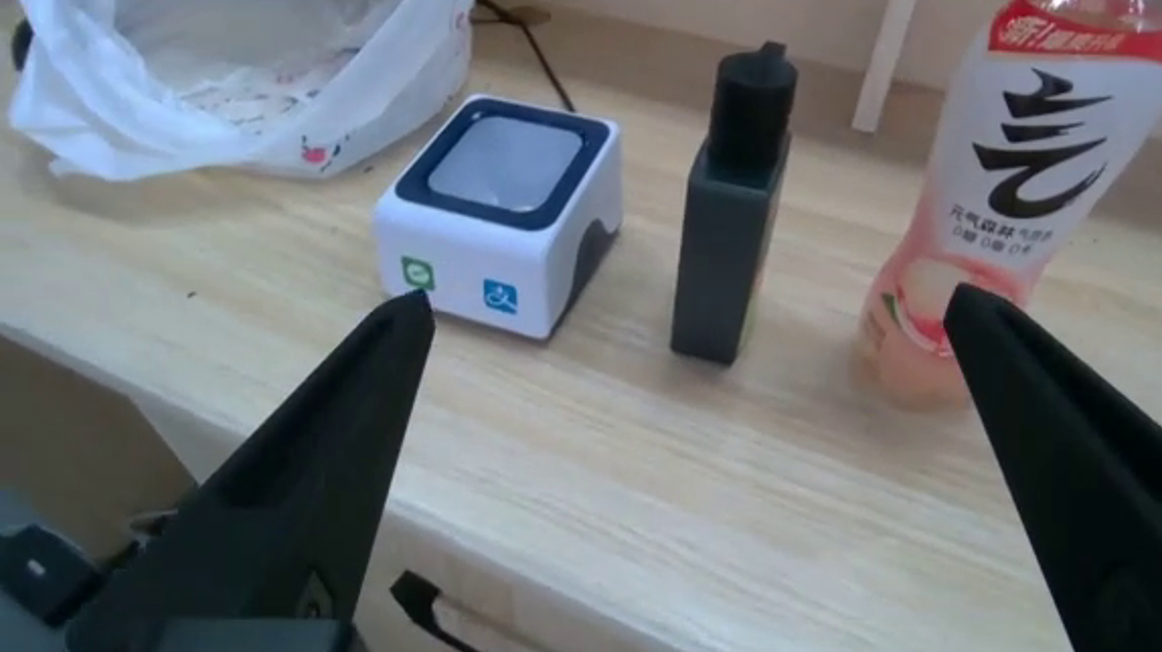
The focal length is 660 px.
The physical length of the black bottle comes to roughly 14.5 cm.
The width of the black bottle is 3.6 cm.
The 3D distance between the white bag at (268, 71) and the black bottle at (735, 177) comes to 45.1 cm.
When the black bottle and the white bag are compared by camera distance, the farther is the white bag.
